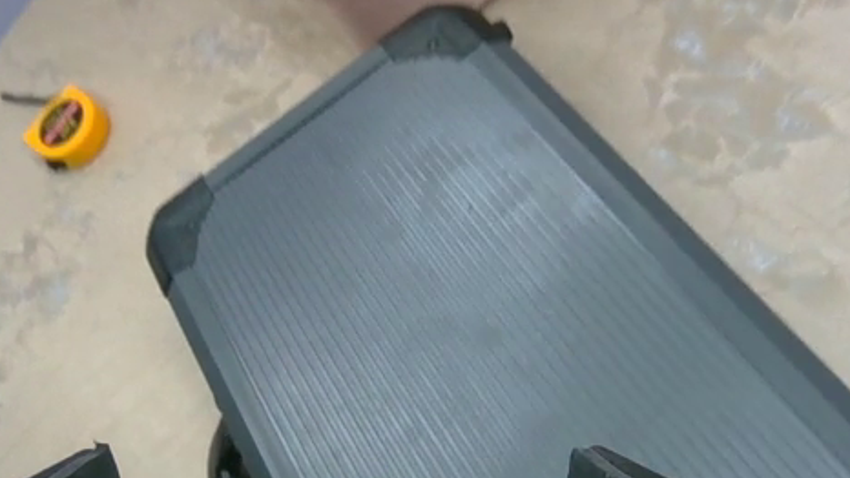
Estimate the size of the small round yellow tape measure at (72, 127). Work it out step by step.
Real size ≈ 5.4 cm
Endpoints: (43, 157), (96, 104)
Apparent size = √((96 - 43)² + (157 - 104)²) = 75 px
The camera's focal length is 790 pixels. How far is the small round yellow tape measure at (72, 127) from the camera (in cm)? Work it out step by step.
Distance = focal length · real size / apparent size = 790 · 5.4 / 75 = 56.9 cm
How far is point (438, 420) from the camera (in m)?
0.31
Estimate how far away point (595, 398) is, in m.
0.29
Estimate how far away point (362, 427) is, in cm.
32.4
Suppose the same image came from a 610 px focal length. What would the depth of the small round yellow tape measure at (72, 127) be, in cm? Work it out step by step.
Distance = focal length · real size / apparent size = 610 · 5.4 / 75 = 43.9 cm
